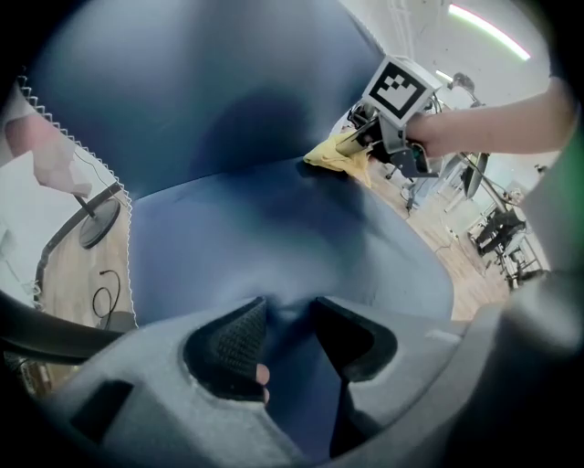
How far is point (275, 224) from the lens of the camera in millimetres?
148

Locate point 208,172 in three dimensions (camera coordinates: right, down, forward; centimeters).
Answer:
(-12.3, -8.4, 17.6)

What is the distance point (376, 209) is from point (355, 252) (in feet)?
0.368

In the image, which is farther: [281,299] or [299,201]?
[299,201]

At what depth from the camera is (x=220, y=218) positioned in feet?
0.447

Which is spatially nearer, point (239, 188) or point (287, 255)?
point (287, 255)

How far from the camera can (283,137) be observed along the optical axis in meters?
0.208

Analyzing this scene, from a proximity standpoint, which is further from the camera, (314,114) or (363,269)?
(314,114)

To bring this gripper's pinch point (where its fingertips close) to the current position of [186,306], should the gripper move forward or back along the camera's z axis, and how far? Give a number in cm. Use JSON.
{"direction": "back", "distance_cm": 2.9}

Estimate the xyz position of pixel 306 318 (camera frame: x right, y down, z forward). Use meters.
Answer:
(0.012, 0.077, 0.107)

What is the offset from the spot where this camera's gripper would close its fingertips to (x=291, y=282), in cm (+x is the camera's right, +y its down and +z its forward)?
(-0.8, -0.7, 0.5)

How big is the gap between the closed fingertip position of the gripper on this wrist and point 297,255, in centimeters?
3.6

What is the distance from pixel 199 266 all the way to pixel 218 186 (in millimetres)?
109

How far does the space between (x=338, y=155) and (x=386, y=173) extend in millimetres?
1890

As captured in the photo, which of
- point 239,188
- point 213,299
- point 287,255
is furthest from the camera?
point 239,188

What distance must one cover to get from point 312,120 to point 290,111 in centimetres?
5.2

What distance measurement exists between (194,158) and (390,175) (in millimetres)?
2037

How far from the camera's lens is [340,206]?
0.633 ft

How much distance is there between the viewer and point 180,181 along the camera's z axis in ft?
0.509

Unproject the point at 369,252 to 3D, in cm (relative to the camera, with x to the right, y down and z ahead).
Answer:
(9.4, 2.9, 15.4)

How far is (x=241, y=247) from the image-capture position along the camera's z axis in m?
0.123

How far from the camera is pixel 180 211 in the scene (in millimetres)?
129

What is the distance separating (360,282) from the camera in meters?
0.128

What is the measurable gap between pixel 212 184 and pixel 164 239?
0.095 metres

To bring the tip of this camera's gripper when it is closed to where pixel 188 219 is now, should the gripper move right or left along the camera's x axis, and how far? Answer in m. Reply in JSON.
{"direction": "left", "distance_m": 0.117}

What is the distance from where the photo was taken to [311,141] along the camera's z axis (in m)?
0.248

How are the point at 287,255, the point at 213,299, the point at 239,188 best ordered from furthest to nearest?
the point at 239,188, the point at 287,255, the point at 213,299
